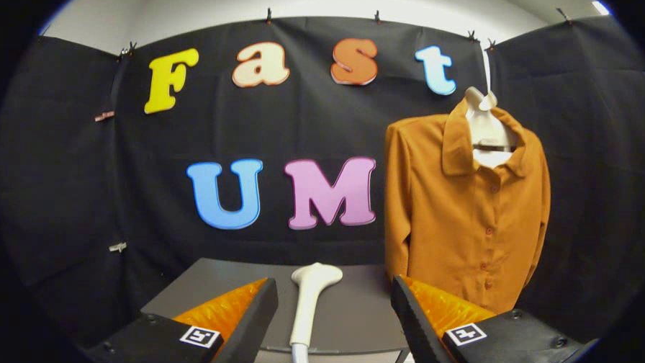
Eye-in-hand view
- Euclidean the surface at <159, 171>–the surface at <235, 54>: 0.660 metres
- 3D distance between the surface at <232, 101> and the surface at <391, 137>: 0.702 metres
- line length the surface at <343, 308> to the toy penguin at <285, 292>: not in this picture
- the orange button-up shirt camera range: 0.403 metres
- the grey table at <353, 318> z-depth: 0.378 metres
